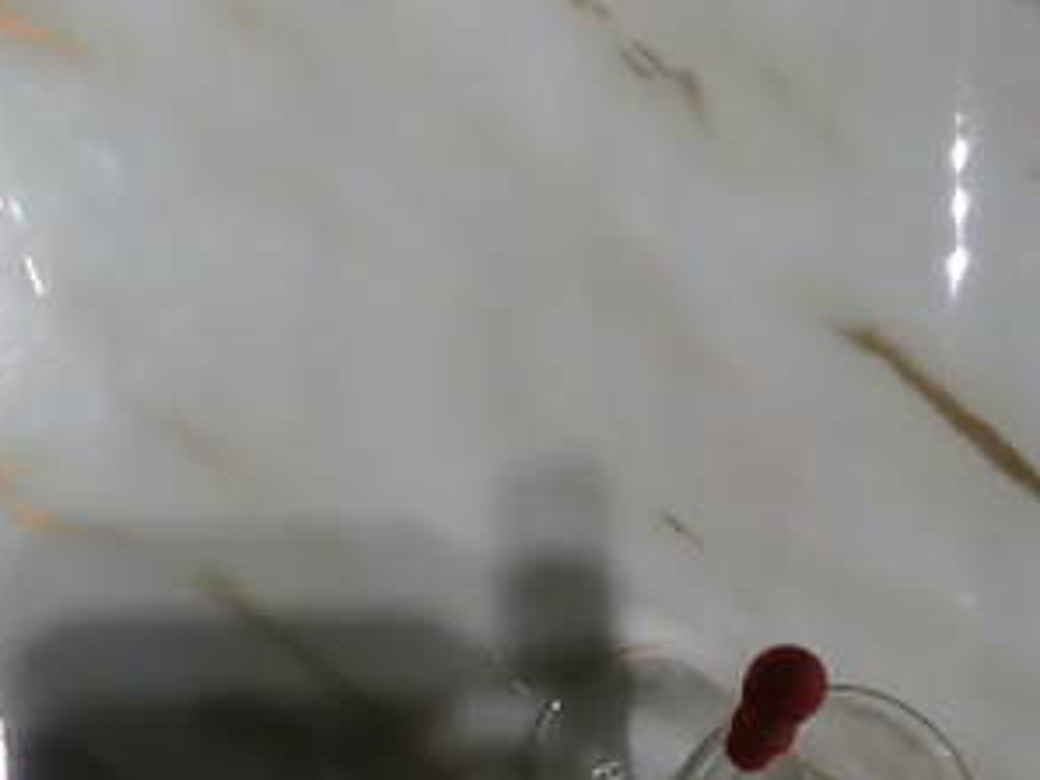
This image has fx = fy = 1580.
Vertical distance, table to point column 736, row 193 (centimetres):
0.0
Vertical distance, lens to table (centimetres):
37.0
